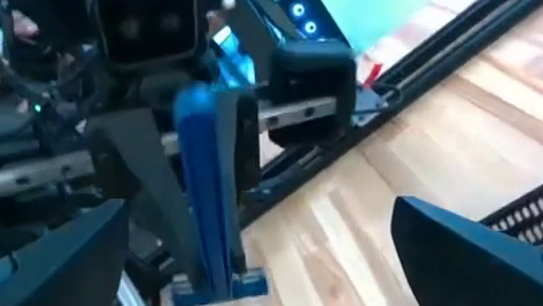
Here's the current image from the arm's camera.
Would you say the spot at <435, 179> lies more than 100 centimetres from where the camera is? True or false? False
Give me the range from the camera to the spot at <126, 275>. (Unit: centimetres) About 64.0 centimetres.
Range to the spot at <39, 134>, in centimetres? I'd estimate 19.3 centimetres.
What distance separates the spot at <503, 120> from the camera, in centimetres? 53.1 centimetres from the camera.
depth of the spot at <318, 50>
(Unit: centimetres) That's 22.1 centimetres.
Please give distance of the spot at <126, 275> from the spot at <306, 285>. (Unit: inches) It's about 11.1 inches.
